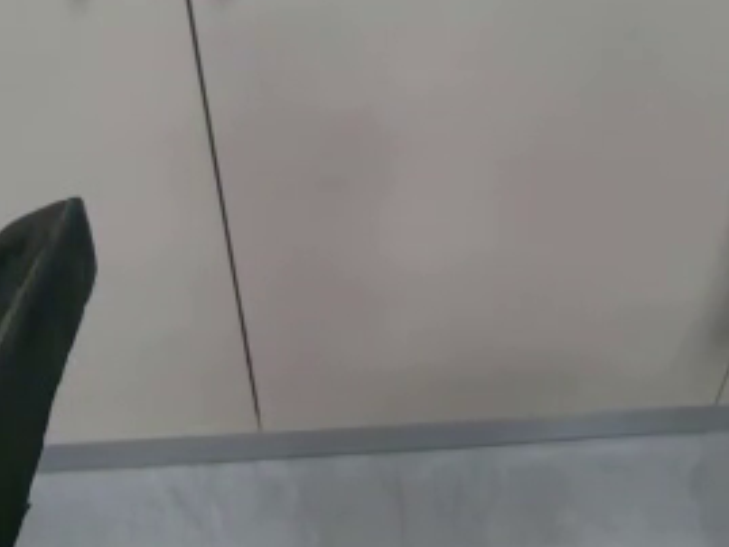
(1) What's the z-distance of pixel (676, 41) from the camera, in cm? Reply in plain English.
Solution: It's 63.2 cm away.
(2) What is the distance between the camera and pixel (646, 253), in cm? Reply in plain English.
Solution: It's about 78.6 cm away.
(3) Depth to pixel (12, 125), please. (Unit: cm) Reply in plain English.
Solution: I'd estimate 63.2 cm.
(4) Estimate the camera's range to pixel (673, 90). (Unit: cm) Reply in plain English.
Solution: It's 66.1 cm away.
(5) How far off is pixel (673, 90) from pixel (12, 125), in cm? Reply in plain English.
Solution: 48.5 cm or so.
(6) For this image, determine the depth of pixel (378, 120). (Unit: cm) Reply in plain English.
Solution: About 66.1 cm from the camera.
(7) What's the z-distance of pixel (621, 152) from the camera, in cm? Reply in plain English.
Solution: About 70.2 cm from the camera.
